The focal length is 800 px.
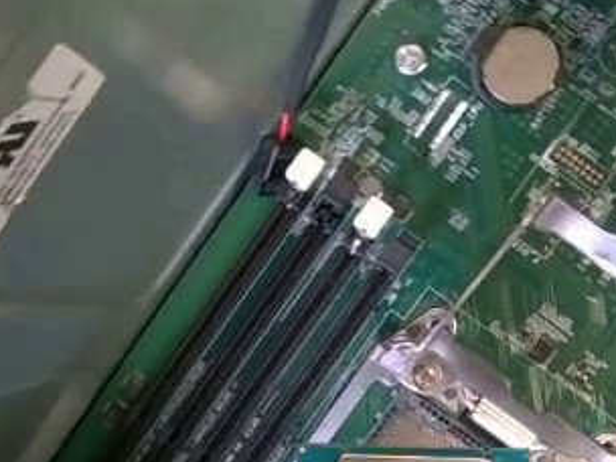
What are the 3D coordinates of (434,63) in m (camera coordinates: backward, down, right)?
(-0.215, -0.043, 0.034)

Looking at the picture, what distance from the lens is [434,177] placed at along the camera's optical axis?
212mm

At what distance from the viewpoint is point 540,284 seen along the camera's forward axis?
0.207 m

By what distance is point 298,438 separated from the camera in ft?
0.687

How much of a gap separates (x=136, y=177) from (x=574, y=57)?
0.121m

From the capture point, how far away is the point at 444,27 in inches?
8.46

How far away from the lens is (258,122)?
0.666 ft

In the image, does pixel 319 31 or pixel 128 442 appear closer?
pixel 319 31

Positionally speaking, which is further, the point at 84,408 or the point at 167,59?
the point at 84,408

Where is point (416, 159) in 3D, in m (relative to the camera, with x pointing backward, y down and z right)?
(-0.213, -0.019, 0.029)

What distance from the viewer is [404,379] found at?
20.2 cm

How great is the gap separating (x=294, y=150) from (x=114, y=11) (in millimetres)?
95

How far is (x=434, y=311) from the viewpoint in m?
0.208

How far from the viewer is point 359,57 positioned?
21.7 centimetres

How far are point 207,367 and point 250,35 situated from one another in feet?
0.302

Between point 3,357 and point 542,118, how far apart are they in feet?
0.468

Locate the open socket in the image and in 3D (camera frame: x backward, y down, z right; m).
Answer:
(481, 420), at (-0.198, 0.048, 0.044)

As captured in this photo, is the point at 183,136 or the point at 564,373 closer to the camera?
the point at 183,136
